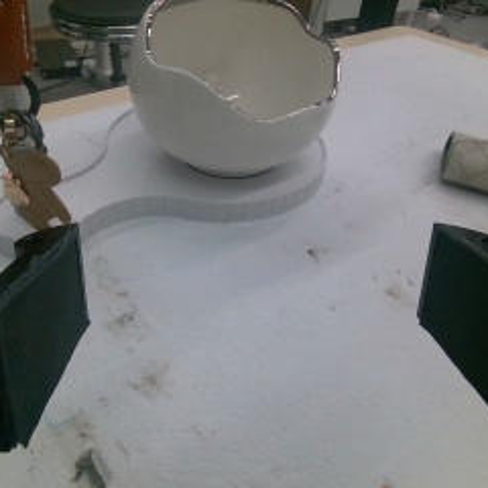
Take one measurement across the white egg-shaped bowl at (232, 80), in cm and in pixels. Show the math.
True size: about 12.9 cm
Edges: (131, 88), (336, 88)
Size in pixels = 336 - 131 = 205 px
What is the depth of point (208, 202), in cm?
28.2
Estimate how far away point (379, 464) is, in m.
0.177
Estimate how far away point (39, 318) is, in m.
0.081
